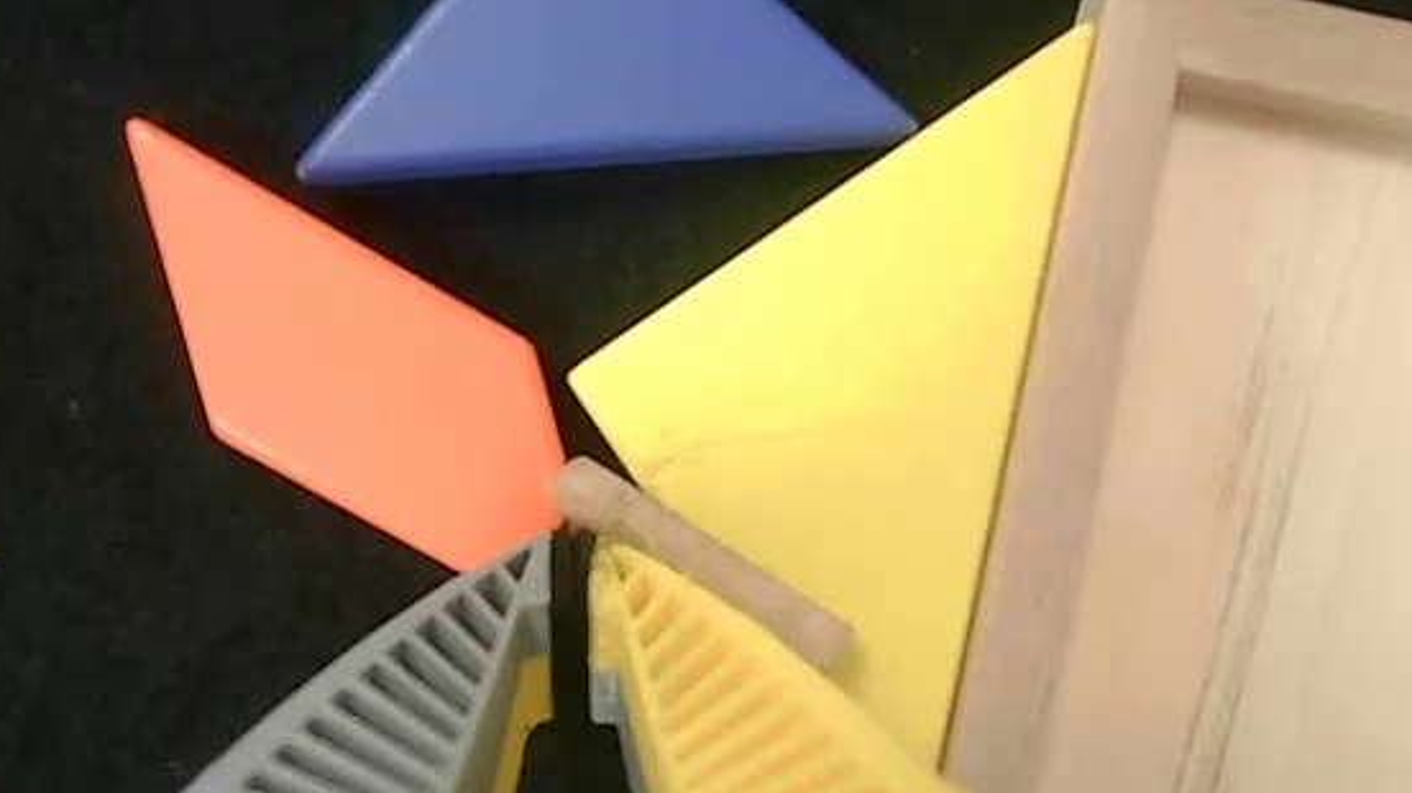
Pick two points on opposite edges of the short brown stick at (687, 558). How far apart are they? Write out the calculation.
Physical size ≈ 4.0 cm
Edges: (557, 479), (852, 659)
Size in pixels = √((852 − 557)² + (659 − 479)²) = 346 px
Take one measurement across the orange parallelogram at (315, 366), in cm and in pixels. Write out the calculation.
Physical size ≈ 2.6 cm
Edges: (260, 462), (380, 253)
Size in pixels = √((380 − 260)² + (462 − 253)²) = 241 px
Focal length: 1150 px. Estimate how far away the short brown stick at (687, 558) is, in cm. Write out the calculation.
Depth = focal length × physical size ÷ size in pixels = 1150 × 4.0 ÷ 346 = 13.3 cm
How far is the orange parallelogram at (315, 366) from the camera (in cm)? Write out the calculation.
Depth = focal length × physical size ÷ size in pixels = 1150 × 2.6 ÷ 241 = 12.4 cm
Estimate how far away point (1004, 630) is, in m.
0.139
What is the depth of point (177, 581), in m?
0.135
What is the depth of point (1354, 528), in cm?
14.2
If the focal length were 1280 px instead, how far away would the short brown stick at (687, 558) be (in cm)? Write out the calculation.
Depth = focal length × physical size ÷ size in pixels = 1280 × 4.0 ÷ 346 = 14.8 cm
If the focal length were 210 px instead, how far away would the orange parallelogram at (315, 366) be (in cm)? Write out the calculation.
Depth = focal length × physical size ÷ size in pixels = 210 × 2.6 ÷ 241 = 2.3 cm
